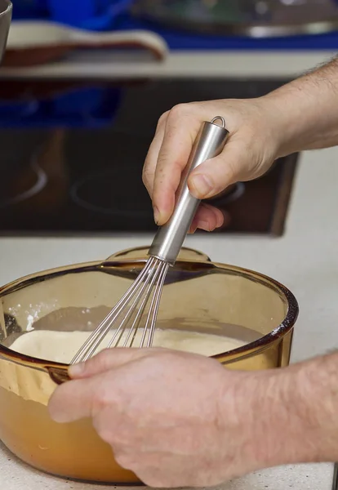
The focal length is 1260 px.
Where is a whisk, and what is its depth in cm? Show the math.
Location: (157, 258)
Endpoints: (86, 358), (223, 118)
Apparent size = √((223 - 86)² + (358 - 118)²) = 276 px
Actual size ≈ 20.5 cm
Distance from the camera = focal length × actual size / apparent size = 1260 × 20.5 / 276 = 93.6 cm
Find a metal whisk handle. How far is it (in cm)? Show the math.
Location: (184, 198)
Endpoints: (162, 260), (219, 116)
Apparent size = √((219 - 162)² + (260 - 116)²) = 155 px
Actual size ≈ 11.5 cm
Distance from the camera = focal length × actual size / apparent size = 1260 × 11.5 / 155 = 93.5 cm
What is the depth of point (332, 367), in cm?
78.9
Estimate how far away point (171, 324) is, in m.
1.008
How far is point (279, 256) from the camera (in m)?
1.238
